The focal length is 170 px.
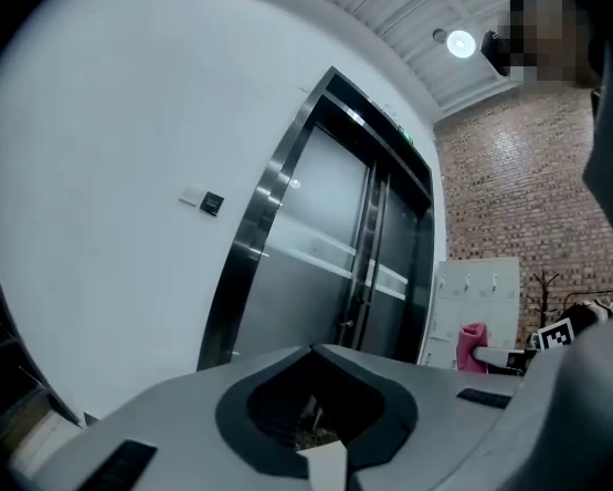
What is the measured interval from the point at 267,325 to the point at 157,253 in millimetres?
693

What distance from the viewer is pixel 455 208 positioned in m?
1.882

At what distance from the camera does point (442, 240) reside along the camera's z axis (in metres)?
1.838

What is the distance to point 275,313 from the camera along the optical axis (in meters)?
0.963

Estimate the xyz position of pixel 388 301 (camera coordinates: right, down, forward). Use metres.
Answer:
(0.781, 0.530, 1.447)

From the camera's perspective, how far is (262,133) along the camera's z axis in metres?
0.864

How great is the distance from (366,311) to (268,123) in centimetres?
148.0

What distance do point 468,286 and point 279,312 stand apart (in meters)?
1.774

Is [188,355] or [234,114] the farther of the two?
[234,114]

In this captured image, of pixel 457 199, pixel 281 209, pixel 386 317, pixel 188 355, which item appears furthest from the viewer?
pixel 457 199

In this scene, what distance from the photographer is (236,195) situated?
0.772 meters

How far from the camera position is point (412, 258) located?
5.705 ft

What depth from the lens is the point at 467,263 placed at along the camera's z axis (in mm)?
1298

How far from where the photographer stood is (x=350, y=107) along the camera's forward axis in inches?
56.56

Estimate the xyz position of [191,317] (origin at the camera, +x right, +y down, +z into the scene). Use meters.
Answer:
(-0.500, 0.305, 0.611)

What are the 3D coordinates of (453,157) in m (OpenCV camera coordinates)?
(2.392, -1.503, 2.053)

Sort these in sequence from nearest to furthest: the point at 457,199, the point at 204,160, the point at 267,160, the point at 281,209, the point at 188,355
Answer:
the point at 188,355
the point at 204,160
the point at 267,160
the point at 281,209
the point at 457,199

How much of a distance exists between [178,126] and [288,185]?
2.424 feet

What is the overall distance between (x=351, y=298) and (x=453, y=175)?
8.587ft

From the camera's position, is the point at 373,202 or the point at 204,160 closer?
the point at 204,160

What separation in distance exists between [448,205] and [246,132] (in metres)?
2.694

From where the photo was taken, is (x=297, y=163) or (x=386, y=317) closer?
(x=297, y=163)

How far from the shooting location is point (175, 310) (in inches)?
22.98
